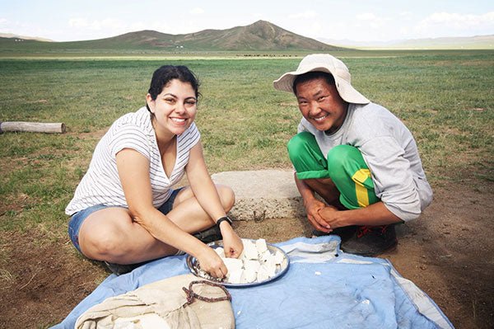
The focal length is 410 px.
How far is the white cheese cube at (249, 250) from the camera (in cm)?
280.5
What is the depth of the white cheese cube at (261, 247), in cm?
286.3
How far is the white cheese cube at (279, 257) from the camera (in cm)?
281.1
